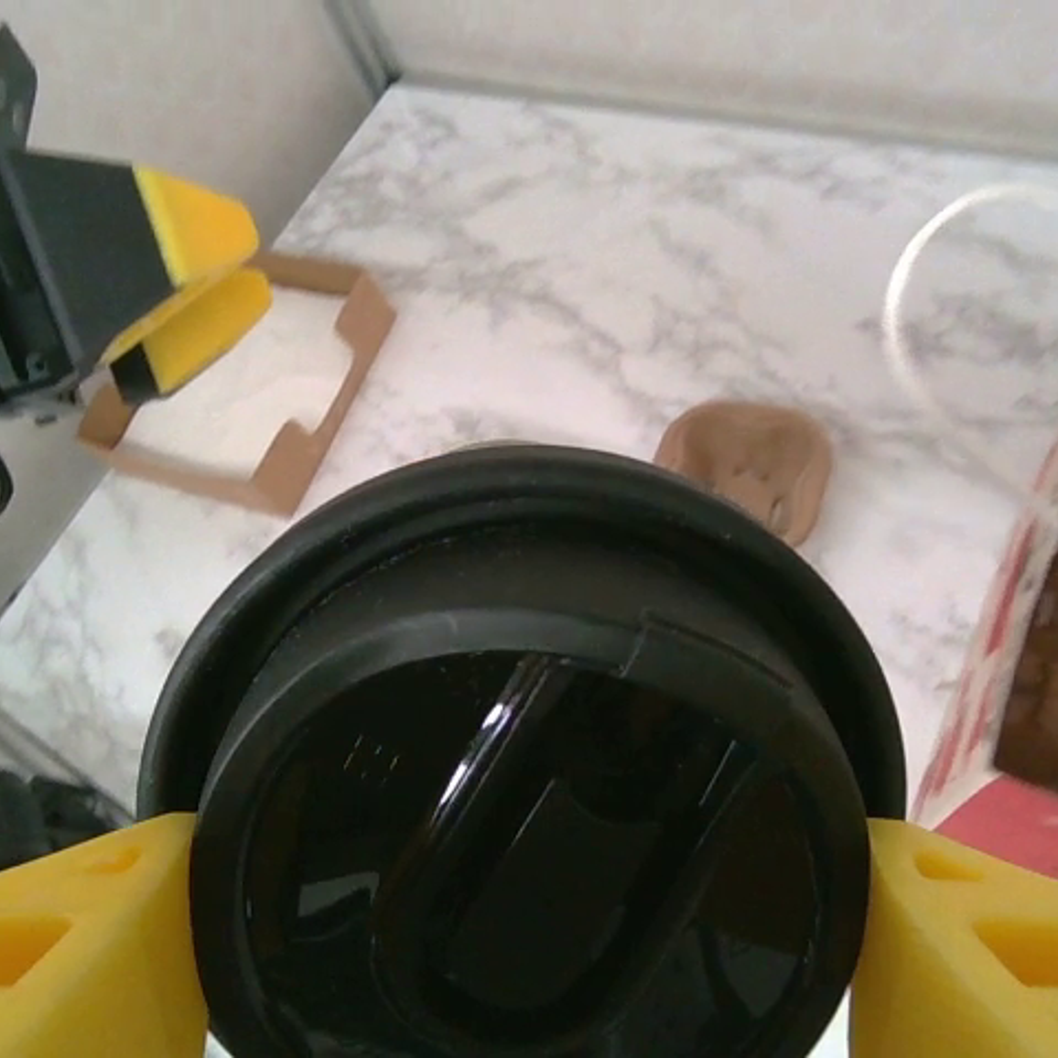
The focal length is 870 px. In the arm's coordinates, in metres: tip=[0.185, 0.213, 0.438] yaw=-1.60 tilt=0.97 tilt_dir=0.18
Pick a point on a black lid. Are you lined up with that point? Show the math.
Black lid: at (534, 814)
Going straight down, the gripper lands at: (525, 871)
Gap right in the image ≈ 0.005 m
Gap up in the image ≈ 0.003 m
Image right, in the arm's axes = (cos(yaw), sin(yaw)) = (cos(-1.60), sin(-1.60)) = (-0.029, -1.000)
Image up, in the arm's axes = (-sin(yaw), cos(yaw)) = (1.000, -0.029)
Move = gap right · image right + gap up · image up = 0.005 · (-0.029, -1.000) + 0.003 · (1.000, -0.029) = (0.003, -0.005) m
Goal = tip + move = (0.185, 0.213) + (0.003, -0.005) = (0.188, 0.208) m
Length of the move = √(0.003² + (-0.005)²) = 0.006 m
Lined up (within 0.02 m)? 0.006 < 0.02, so yes
